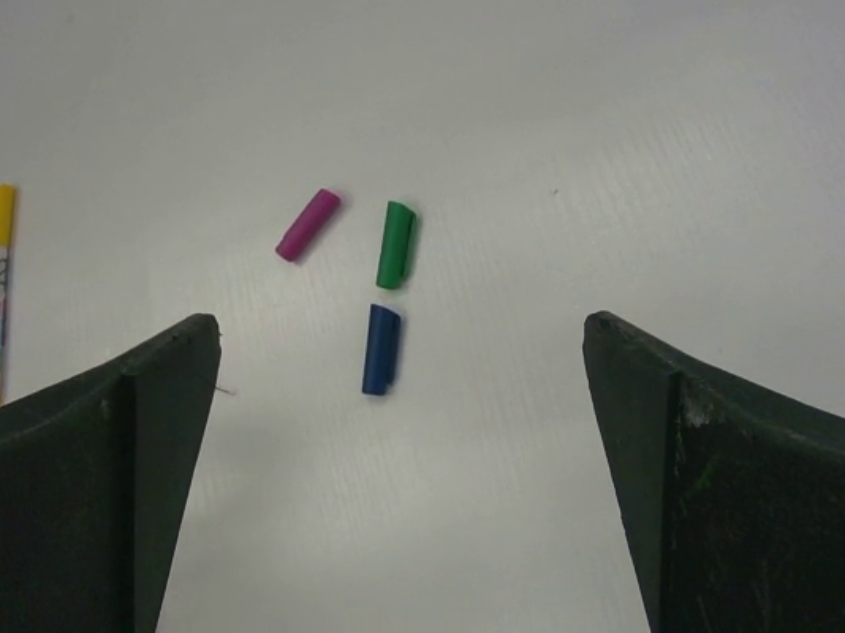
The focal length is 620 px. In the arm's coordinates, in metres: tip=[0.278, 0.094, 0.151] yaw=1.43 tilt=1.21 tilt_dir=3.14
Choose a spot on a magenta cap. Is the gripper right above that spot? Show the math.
Magenta cap: at (318, 212)
Spot straight below the gripper: (509, 382)
Offset right in the image ≈ -0.089 m
Offset up in the image ≈ 0.086 m
Image right, in the arm's axes = (cos(yaw), sin(yaw)) = (cos(1.43), sin(1.43)) = (0.140, 0.990)
Image up, in the arm's axes = (-sin(yaw), cos(yaw)) = (-0.990, 0.140)
Move = offset right × image right + offset up × image up = -0.089 × (0.140, 0.990) + 0.086 × (-0.990, 0.140) = (-0.098, -0.076) m
New position = tip + move = (0.278, 0.094) + (-0.098, -0.076) = (0.180, 0.018) m
Distance to move = √((-0.098)² + (-0.076)²) = 0.124 m
Lined up (within 0.02 m)? 0.124 ≥ 0.02, so no
